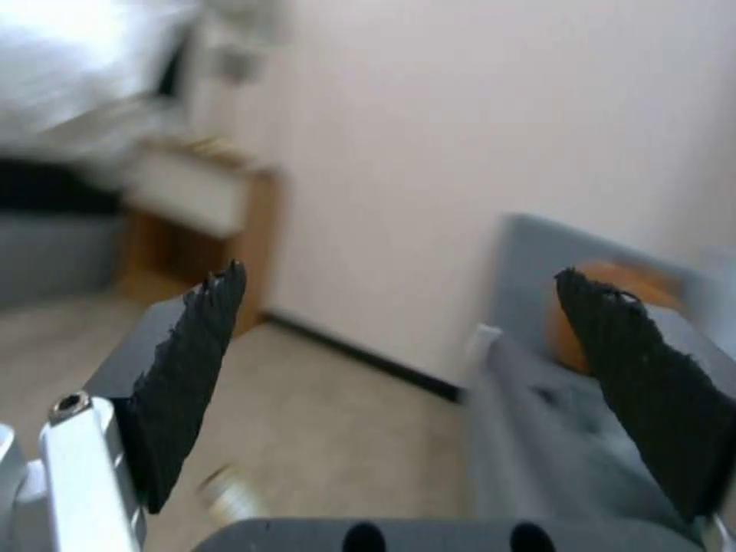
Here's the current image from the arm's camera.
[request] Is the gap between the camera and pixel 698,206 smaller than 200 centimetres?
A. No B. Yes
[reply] B
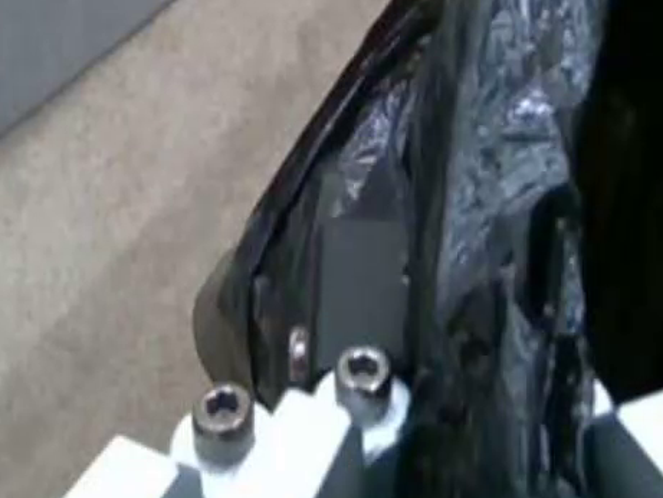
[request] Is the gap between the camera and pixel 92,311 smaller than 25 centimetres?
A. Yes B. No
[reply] B
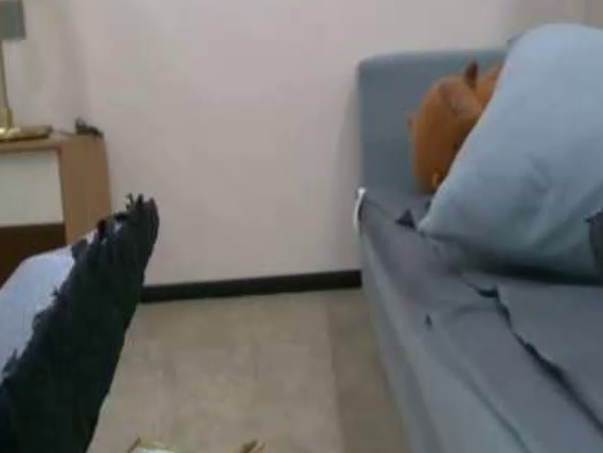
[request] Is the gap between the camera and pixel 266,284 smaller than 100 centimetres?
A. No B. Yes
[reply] A
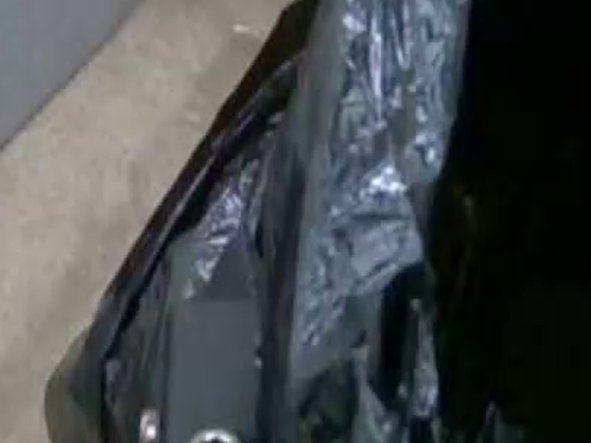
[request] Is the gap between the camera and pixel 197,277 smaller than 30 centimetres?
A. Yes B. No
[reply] A
